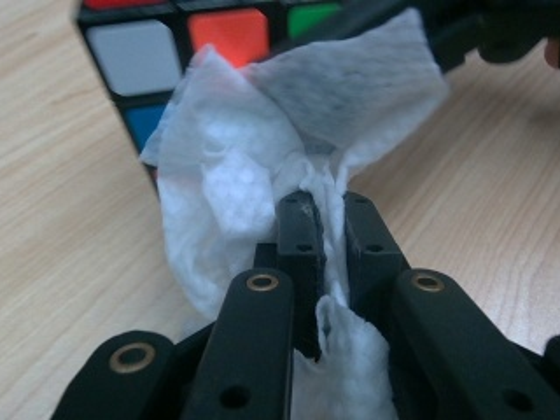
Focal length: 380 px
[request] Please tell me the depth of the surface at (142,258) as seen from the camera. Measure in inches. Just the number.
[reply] 5.7
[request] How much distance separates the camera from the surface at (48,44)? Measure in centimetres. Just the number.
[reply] 21.1
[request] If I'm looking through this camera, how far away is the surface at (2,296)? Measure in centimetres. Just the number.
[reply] 13.9
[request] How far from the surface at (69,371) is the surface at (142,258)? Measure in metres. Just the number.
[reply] 0.044
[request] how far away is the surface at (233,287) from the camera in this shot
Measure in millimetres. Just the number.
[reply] 70
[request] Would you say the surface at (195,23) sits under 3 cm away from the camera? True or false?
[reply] false
